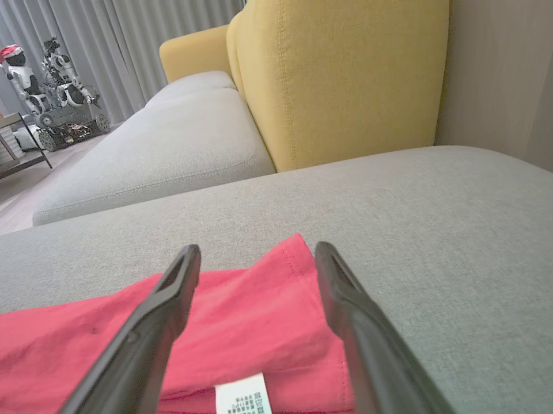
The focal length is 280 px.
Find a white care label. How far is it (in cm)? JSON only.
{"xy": [242, 397], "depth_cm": 14.1}
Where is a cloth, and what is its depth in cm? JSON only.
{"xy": [3, 363], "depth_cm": 18.0}
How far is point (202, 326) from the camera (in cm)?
18.2
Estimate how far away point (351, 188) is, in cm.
32.9
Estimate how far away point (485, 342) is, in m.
0.16
